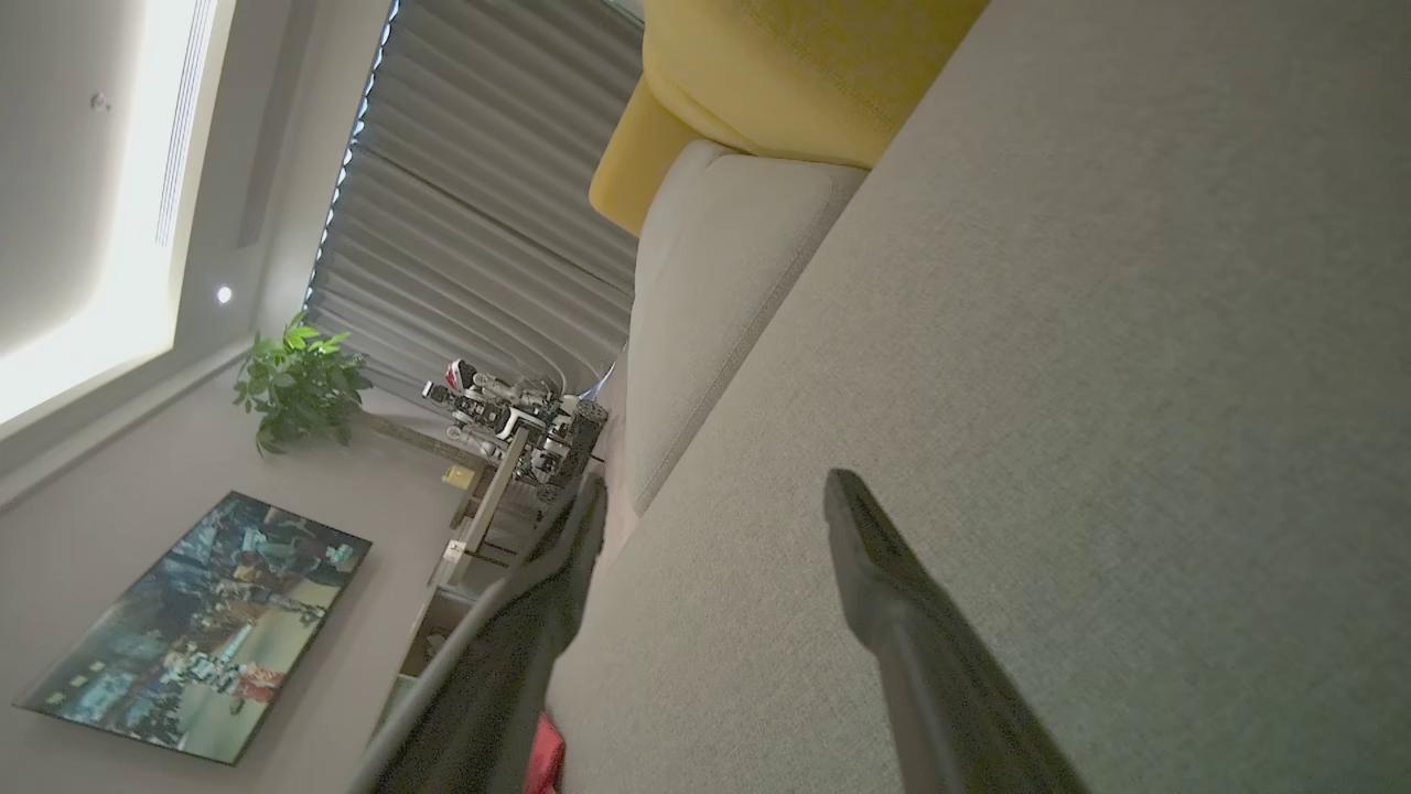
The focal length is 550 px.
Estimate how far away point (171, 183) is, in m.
2.338
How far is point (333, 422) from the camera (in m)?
2.981
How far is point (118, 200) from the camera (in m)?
2.256
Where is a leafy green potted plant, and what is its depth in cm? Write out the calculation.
Pixel: (297, 385)
Opposite edges: (275, 453), (322, 332)
Span in pixels = √((322 − 275)² + (453 − 332)²) = 130 px
Real span ≈ 67.1 cm
Distance from the camera = focal length × real span ÷ span in pixels = 550 × 67.1 ÷ 130 = 283.9 cm
